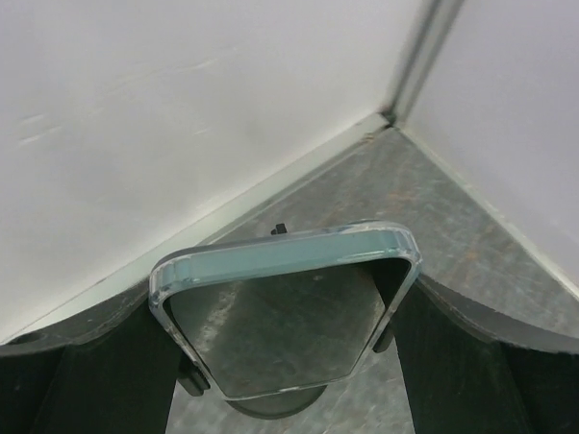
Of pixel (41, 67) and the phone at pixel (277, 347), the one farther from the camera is pixel (41, 67).
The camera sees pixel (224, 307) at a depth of 4 inches.
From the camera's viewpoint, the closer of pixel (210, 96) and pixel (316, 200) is pixel (210, 96).
